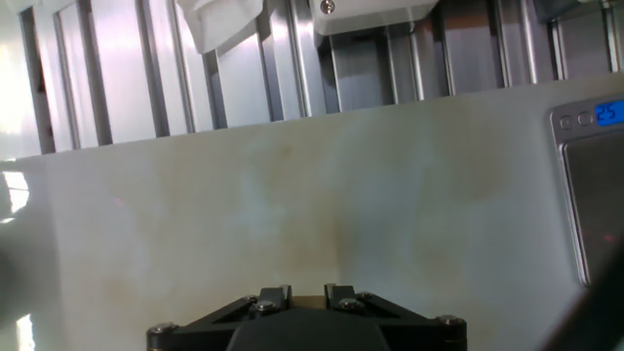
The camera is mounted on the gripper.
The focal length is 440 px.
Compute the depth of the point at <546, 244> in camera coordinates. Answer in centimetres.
Roughly 30.5 cm from the viewpoint.
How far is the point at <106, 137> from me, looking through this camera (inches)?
Roughly 11.9 in from the viewpoint.
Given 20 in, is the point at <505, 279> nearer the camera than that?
Yes
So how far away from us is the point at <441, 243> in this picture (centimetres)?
Depth: 30.4 cm.
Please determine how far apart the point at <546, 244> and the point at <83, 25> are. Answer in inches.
Straight line: 13.8 in.
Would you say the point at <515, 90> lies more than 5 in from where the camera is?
Yes
